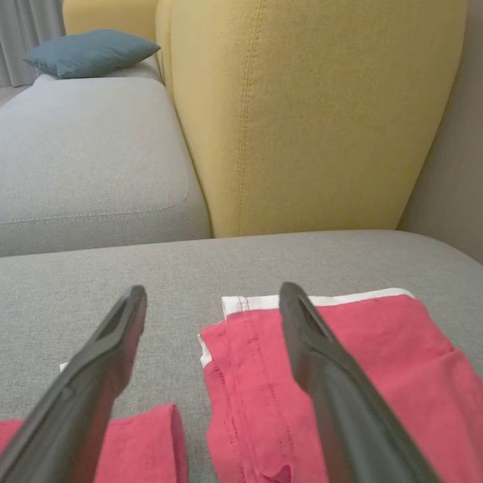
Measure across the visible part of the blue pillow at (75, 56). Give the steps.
True span ≈ 54.5 cm
Edge pixels: (31, 64), (153, 43)
Apparent span = sqrt((153 - 31)^2 + (64 - 43)^2) = 124 px
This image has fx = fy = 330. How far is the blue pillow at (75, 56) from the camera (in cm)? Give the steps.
Distance from the camera = focal length * true span / apparent span = 330 * 54.5 / 124 = 145.0 cm
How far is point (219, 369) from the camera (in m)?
0.216
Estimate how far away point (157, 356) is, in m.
0.245
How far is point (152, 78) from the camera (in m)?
1.418
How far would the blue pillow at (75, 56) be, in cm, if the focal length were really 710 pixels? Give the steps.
Distance from the camera = focal length * true span / apparent span = 710 * 54.5 / 124 = 312.1 cm
